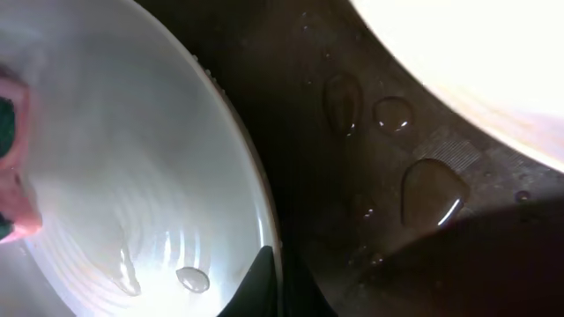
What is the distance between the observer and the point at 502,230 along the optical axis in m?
0.077

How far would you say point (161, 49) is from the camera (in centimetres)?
10.6

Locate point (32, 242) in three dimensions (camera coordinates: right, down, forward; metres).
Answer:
(-0.143, 0.049, 0.164)

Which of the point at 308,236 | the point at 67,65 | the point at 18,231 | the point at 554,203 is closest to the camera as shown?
the point at 554,203

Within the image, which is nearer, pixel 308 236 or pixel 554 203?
pixel 554 203

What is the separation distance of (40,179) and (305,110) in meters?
0.148

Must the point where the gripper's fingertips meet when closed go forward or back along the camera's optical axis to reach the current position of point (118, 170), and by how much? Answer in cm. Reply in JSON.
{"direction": "forward", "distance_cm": 3.3}

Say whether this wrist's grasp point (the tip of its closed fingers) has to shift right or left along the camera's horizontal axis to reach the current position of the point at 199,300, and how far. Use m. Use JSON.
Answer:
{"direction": "left", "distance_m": 0.034}

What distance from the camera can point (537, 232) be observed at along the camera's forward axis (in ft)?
0.244

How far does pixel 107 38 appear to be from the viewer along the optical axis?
115mm

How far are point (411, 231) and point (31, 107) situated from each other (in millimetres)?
180

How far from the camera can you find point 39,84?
13.7cm

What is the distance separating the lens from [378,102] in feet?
0.274

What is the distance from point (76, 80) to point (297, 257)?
0.409 ft

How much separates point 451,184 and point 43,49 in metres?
0.173

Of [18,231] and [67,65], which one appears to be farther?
[18,231]

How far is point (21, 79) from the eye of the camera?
13.7 centimetres

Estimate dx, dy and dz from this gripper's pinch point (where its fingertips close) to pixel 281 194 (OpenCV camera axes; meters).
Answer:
(0.001, -0.022, 0.006)

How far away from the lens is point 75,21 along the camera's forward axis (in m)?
0.117

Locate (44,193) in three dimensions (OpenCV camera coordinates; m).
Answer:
(-0.125, 0.019, 0.151)

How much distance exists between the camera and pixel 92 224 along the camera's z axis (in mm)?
142

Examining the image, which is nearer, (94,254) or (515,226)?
(515,226)

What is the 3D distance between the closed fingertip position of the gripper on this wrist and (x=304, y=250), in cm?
1.1

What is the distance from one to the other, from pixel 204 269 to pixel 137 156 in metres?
0.056

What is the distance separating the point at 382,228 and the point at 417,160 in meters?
0.024

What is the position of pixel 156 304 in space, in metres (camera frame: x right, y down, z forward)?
(-0.057, 0.068, 0.131)

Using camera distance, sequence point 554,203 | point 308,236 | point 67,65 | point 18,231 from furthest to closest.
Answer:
point 18,231 → point 67,65 → point 308,236 → point 554,203
